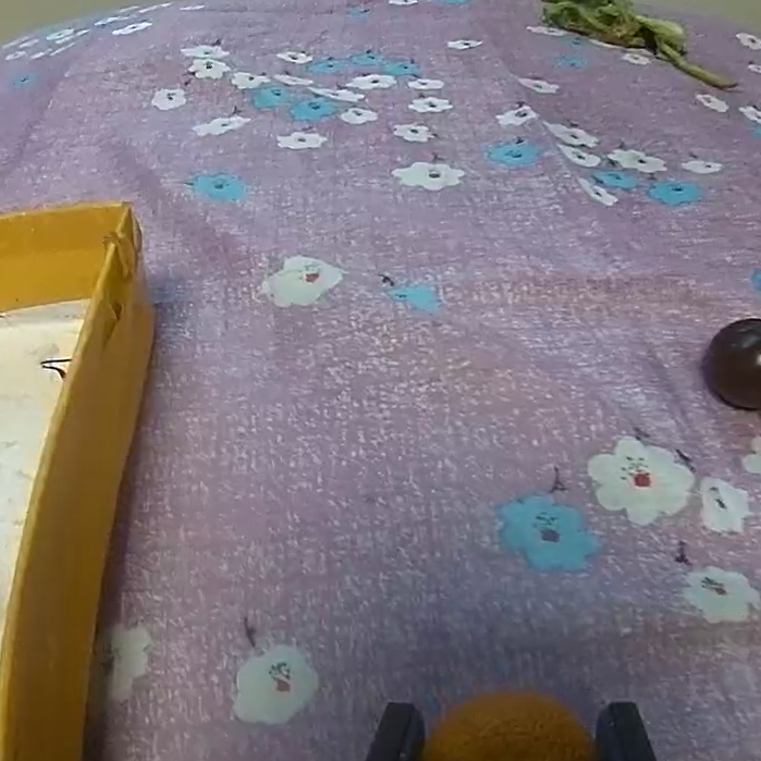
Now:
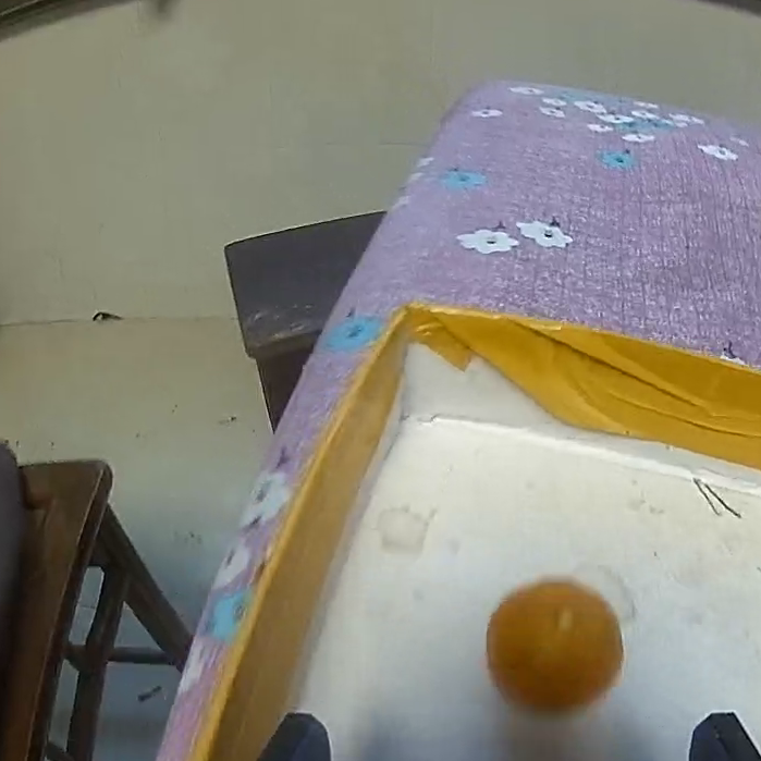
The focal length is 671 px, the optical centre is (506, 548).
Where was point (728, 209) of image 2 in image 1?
[90, 81]
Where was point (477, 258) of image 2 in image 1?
out of view
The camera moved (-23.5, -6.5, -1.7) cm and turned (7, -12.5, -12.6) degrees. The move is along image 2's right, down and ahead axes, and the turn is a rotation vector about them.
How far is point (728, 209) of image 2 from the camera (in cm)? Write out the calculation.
Same point in image 1: (90, 81)
Lens distortion: too large to triangulate
Depth: about 33.0 cm
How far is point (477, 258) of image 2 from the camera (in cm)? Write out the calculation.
Same point in image 1: out of view, so can't triangulate
Depth: about 28.0 cm
